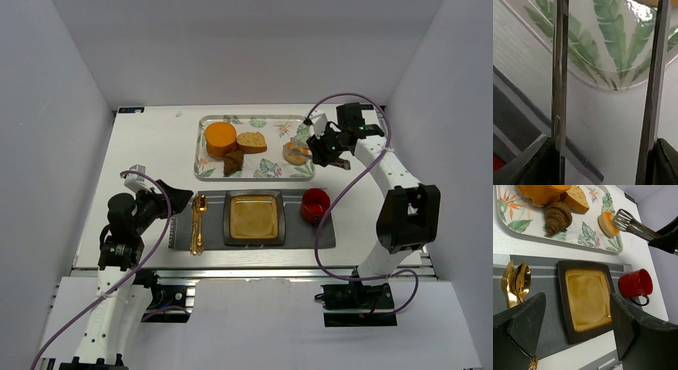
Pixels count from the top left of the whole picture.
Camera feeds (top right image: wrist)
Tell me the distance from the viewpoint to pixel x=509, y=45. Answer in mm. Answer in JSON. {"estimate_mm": 270}
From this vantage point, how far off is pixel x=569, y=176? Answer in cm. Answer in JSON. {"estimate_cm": 27.8}
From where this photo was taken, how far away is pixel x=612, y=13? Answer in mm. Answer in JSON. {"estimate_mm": 261}
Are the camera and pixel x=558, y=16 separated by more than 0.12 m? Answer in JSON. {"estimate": true}
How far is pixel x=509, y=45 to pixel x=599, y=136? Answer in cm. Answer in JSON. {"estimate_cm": 9.4}
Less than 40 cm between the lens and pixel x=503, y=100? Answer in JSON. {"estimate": true}
